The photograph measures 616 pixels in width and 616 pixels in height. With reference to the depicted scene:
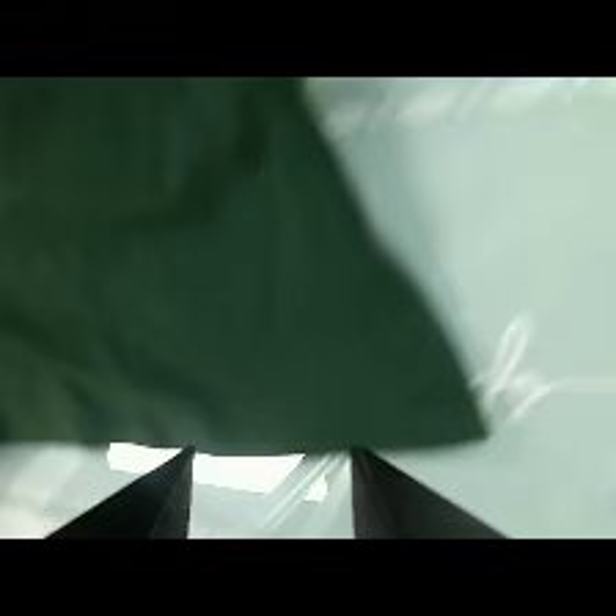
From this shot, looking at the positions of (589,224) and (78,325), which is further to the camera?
(78,325)

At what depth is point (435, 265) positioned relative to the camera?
26.0 cm

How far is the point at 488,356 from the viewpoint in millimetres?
262

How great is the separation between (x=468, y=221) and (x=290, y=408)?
13.0cm

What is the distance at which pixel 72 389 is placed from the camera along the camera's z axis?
1.341 ft

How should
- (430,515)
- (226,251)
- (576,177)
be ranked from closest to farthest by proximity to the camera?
(430,515), (576,177), (226,251)

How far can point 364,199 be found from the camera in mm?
266

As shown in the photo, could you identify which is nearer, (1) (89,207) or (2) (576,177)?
(2) (576,177)

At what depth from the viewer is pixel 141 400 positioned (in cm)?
37.8

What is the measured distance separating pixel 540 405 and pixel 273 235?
13.7 centimetres

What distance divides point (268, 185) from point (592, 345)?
0.150m

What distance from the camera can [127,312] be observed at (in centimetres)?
36.0

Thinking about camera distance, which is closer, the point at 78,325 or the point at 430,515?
the point at 430,515

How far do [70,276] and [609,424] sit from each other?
0.288m

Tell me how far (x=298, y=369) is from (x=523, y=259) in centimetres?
11.7

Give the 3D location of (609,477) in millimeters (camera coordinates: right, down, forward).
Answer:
(137, 54, 254)

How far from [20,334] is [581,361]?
0.331 meters

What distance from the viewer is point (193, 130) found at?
29.6cm

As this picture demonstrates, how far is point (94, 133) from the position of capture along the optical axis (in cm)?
32.6

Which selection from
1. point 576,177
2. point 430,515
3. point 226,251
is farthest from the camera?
point 226,251

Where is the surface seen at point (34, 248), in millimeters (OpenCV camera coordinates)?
(-139, -56, 377)

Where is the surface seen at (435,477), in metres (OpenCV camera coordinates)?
(0.078, 0.063, 0.294)

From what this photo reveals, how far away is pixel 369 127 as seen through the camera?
25.6 cm
